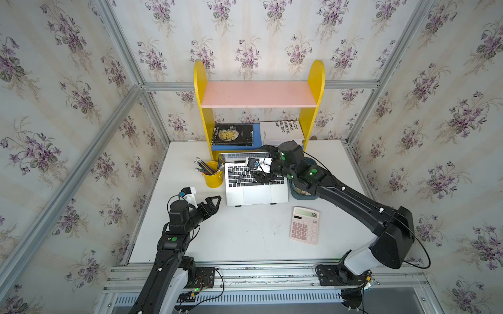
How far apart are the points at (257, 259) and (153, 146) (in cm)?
83.2
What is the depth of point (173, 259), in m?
0.537
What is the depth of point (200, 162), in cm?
92.5
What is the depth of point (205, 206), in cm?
71.2
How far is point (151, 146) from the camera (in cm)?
109.4
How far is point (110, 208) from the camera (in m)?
0.778
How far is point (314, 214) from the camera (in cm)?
87.9
